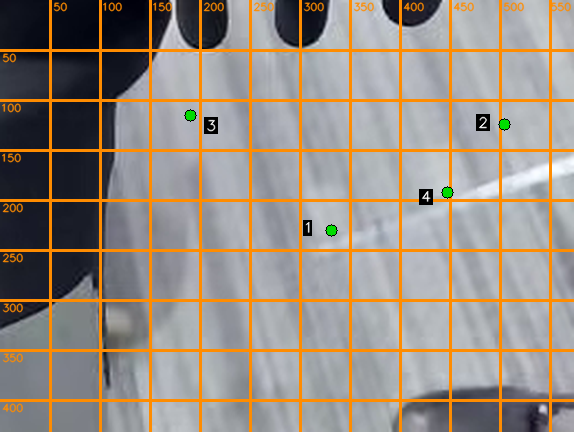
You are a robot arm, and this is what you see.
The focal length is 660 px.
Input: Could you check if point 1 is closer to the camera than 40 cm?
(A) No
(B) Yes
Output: A
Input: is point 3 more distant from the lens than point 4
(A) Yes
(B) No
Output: A
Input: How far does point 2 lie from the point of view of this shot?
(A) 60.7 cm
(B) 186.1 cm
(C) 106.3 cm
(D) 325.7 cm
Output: A
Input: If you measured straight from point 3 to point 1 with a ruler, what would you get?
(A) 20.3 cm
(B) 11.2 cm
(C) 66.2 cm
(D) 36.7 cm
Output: A
